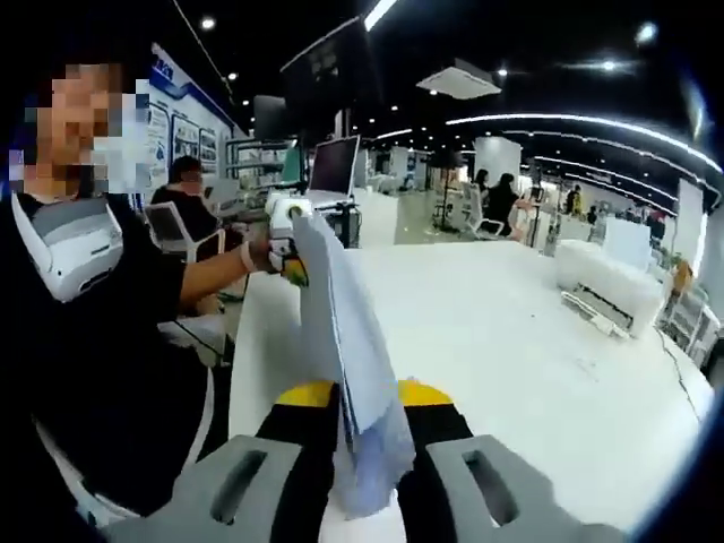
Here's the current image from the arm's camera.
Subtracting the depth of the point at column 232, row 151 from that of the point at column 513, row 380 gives -409.5 centimeters.
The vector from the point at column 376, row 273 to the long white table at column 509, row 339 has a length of 36.9 centimeters.
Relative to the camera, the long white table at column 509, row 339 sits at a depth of 37.5 centimeters.
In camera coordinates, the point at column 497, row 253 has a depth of 83.3 centimeters.
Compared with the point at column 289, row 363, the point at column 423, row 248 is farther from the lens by 51.4 centimeters.
